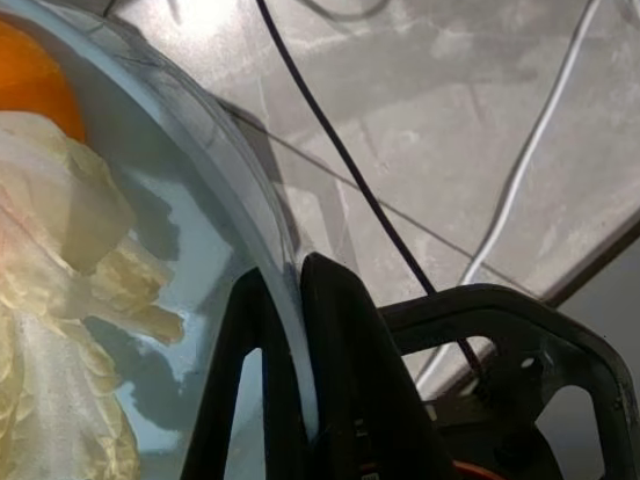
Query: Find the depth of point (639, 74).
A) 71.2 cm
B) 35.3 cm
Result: A)
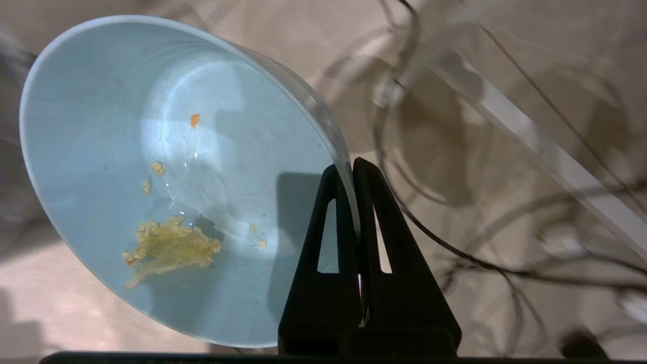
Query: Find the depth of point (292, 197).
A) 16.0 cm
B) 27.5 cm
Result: A)
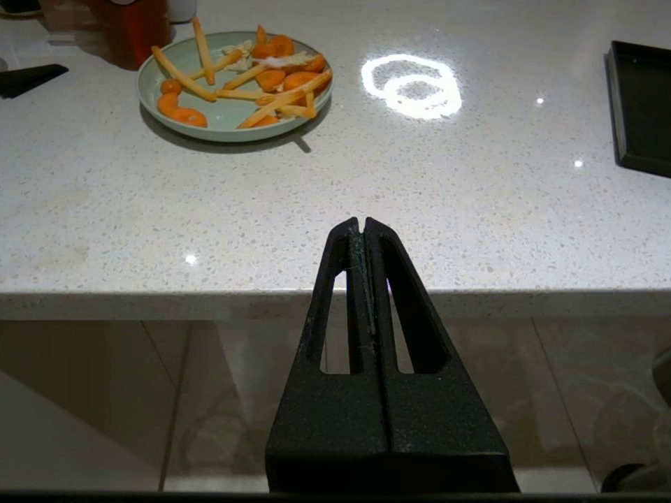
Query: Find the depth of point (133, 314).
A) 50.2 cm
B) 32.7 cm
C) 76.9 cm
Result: B)
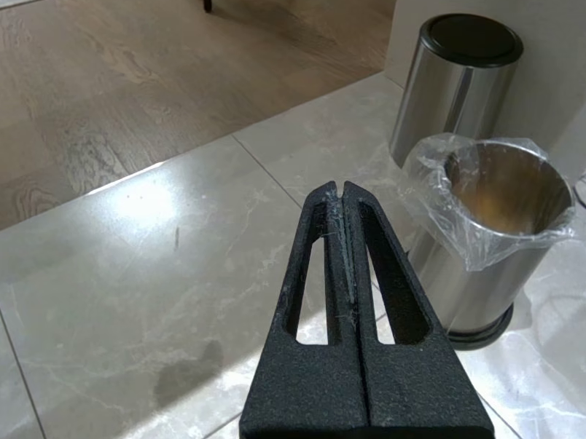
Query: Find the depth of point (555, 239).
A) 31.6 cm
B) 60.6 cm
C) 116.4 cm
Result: B)
